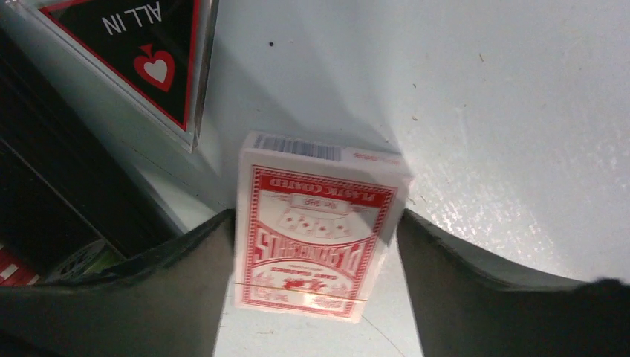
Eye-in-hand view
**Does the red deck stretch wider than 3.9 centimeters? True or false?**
true

